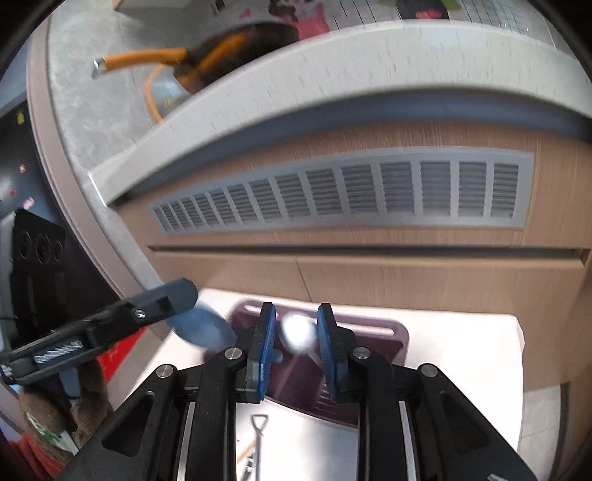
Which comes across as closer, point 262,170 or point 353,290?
point 262,170

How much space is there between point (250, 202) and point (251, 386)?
266 mm

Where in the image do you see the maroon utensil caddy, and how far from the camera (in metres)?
(384, 329), 0.182 metres

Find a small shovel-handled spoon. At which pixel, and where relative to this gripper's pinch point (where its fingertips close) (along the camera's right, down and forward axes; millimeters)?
[258,426], offset (-46, 187, 96)

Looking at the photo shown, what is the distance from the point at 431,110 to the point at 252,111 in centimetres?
16.9

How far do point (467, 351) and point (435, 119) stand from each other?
0.269 m

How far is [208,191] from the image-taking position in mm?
320

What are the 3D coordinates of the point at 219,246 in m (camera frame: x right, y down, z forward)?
(-0.138, -0.008, 0.408)

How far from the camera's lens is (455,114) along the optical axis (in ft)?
0.449

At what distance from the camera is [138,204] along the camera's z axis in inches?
16.89

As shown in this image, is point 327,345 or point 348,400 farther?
point 327,345

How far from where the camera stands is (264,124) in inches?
8.79

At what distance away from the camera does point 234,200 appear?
0.311 meters

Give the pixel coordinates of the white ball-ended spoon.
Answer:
(298,330)

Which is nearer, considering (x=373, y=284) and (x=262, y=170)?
(x=262, y=170)

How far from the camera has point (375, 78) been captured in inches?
5.21

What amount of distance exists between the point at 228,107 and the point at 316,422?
0.364m

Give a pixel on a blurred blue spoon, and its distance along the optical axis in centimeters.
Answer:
(201, 329), 15.7 centimeters

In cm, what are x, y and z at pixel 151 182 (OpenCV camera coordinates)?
(-27.7, -13.3, 36.5)

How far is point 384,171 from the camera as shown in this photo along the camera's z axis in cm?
20.4

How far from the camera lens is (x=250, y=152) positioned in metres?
0.252
